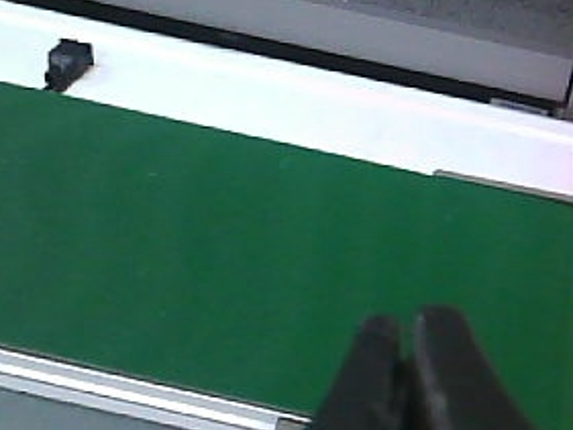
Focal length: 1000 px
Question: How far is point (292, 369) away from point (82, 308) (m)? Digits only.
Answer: 0.083

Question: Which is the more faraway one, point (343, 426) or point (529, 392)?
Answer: point (529, 392)

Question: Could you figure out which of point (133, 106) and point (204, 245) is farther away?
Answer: point (133, 106)

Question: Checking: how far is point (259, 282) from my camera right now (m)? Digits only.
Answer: 0.409

